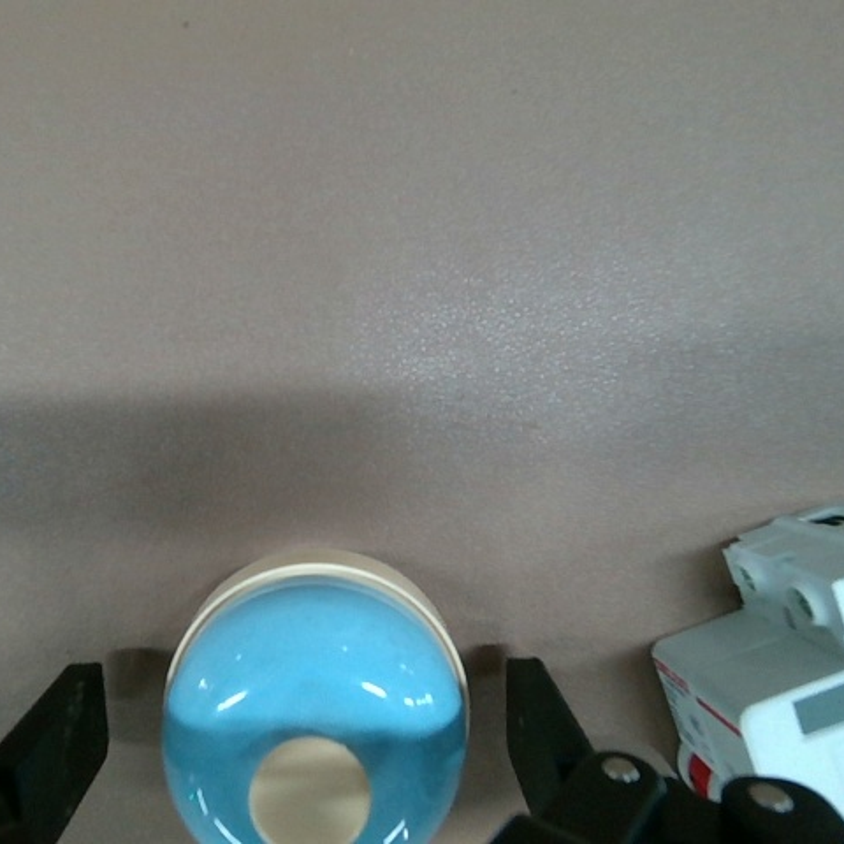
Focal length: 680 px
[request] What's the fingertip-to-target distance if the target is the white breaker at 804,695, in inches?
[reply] 4.0 inches.
